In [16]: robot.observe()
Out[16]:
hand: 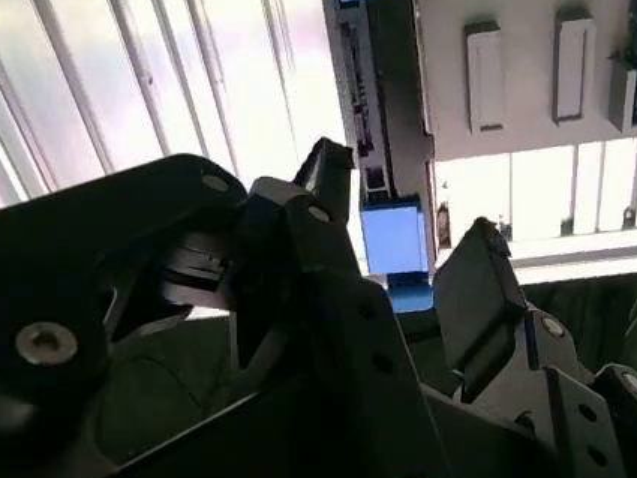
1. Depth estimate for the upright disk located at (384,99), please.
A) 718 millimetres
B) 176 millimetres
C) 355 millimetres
B) 176 millimetres
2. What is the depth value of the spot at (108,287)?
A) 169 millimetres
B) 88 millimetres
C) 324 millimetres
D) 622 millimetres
B) 88 millimetres
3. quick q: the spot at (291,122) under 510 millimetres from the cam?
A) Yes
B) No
A) Yes
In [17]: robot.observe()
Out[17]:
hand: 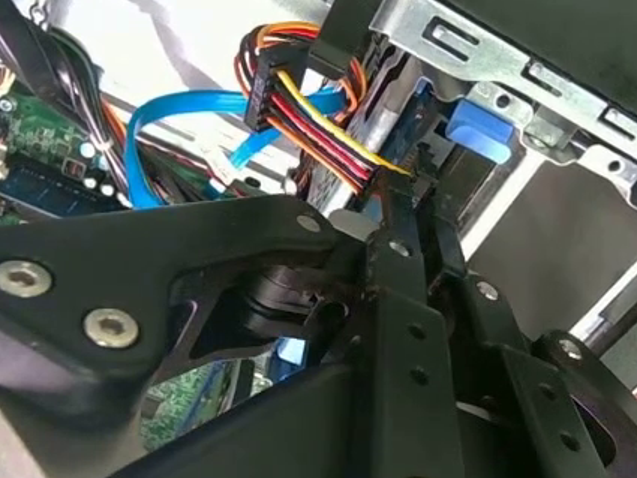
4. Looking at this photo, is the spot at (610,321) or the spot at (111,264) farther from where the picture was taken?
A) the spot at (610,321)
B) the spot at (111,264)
A) the spot at (610,321)
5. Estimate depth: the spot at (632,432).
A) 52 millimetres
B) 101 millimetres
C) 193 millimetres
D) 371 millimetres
B) 101 millimetres
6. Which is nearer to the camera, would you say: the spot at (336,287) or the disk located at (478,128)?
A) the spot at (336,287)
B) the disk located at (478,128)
A) the spot at (336,287)
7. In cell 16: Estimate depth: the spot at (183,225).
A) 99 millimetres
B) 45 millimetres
A) 99 millimetres
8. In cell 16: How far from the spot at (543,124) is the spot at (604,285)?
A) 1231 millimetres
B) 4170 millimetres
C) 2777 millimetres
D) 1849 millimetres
A) 1231 millimetres
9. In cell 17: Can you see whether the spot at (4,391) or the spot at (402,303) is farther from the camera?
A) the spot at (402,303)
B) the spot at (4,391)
A) the spot at (402,303)
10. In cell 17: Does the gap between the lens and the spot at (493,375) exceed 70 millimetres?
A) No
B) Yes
B) Yes
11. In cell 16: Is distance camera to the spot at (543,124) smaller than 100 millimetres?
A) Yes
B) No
B) No
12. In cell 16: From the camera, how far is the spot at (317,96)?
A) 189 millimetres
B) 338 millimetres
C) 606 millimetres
B) 338 millimetres
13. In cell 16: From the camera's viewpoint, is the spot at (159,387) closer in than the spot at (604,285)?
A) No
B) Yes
A) No
